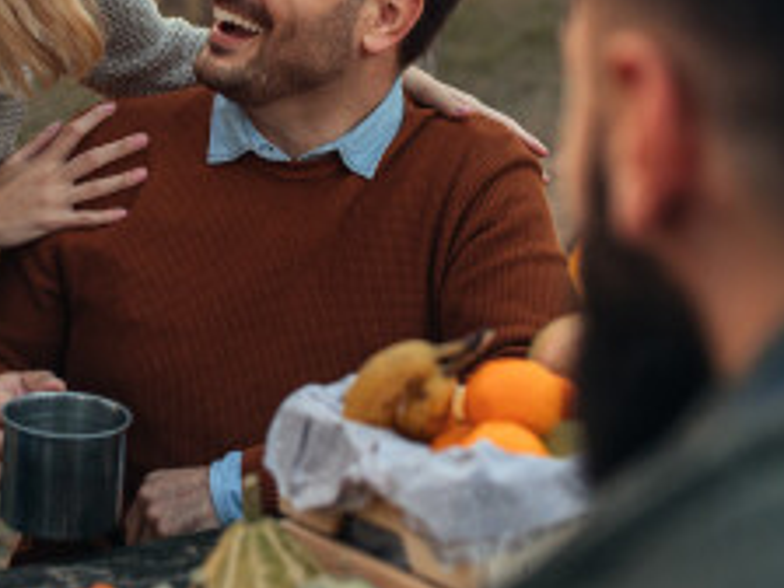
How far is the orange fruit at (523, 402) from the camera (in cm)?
215.6
